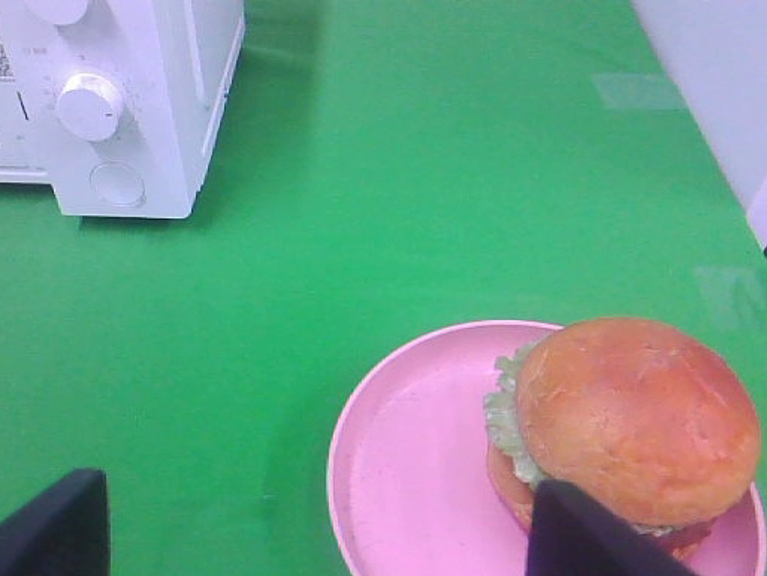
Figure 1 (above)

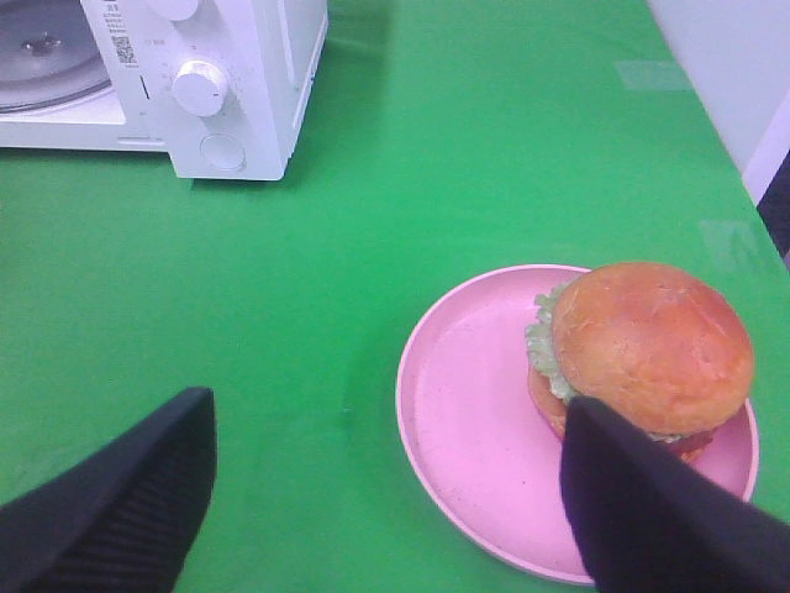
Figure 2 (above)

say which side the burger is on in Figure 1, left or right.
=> right
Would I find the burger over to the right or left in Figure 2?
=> right
